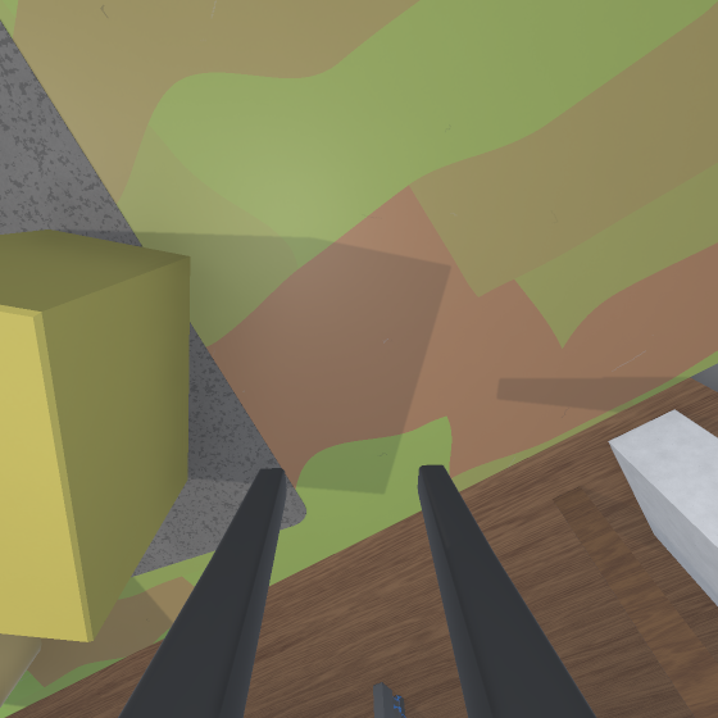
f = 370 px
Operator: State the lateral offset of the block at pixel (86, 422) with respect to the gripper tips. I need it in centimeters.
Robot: 6 cm left
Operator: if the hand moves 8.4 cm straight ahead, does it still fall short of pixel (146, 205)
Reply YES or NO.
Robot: NO
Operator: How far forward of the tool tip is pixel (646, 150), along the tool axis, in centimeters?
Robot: 6 cm
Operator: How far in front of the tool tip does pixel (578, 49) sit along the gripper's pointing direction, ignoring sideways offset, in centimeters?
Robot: 6 cm
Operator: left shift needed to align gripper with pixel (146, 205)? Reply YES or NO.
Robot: YES
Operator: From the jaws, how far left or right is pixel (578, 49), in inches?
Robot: 3 in right
